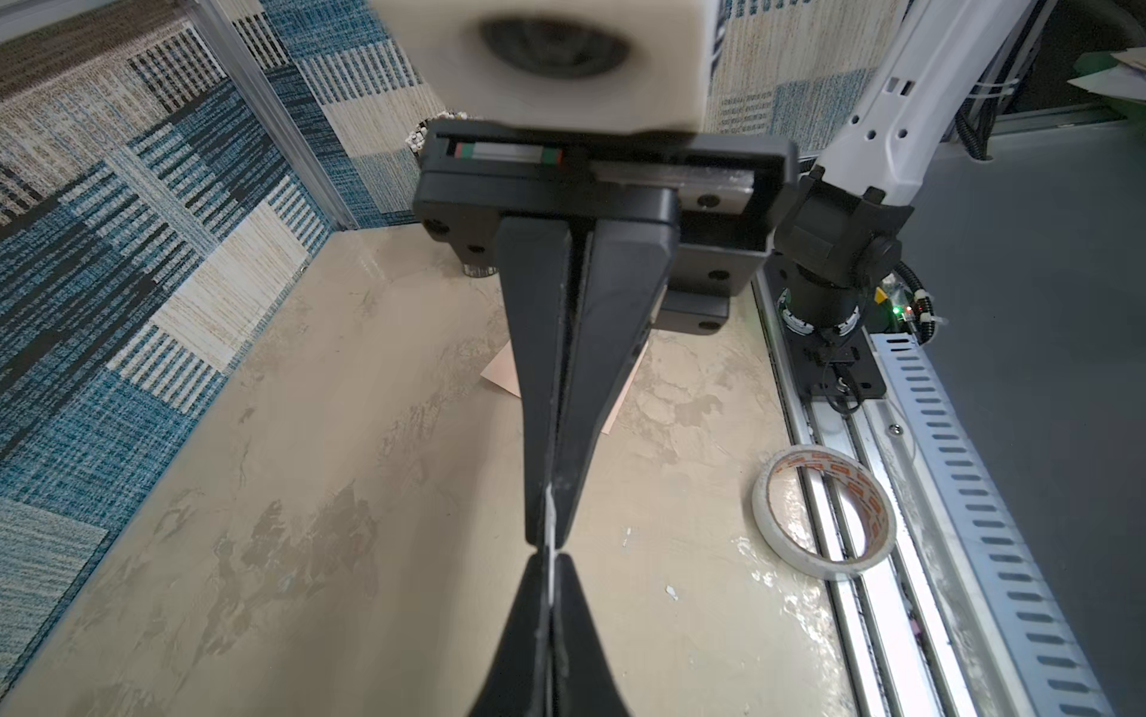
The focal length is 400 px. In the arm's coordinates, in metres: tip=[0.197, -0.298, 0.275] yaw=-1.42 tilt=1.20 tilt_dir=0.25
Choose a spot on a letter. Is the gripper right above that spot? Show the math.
Letter: pixel (550, 527)
Going straight down, the gripper lands at: (636, 672)
Offset right in the image ~ 0.002 m
Offset up in the image ~ 0.010 m
Image right, in the arm's axes = (cos(yaw), sin(yaw)) = (cos(-1.42), sin(-1.42)) = (0.150, -0.989)
Image up, in the arm's axes = (-sin(yaw), cos(yaw)) = (0.989, 0.150)
Move = offset right * image right + offset up * image up = 0.002 * (0.150, -0.989) + 0.010 * (0.989, 0.150) = (0.010, 0.000) m
Target = tip + move = (0.197, -0.298) + (0.010, 0.000) = (0.207, -0.298) m
Distance to move = sqrt(0.010**2 + 0.000**2) = 0.010 m
Lined up (within 0.02 m)? 0.010 < 0.02, so yes
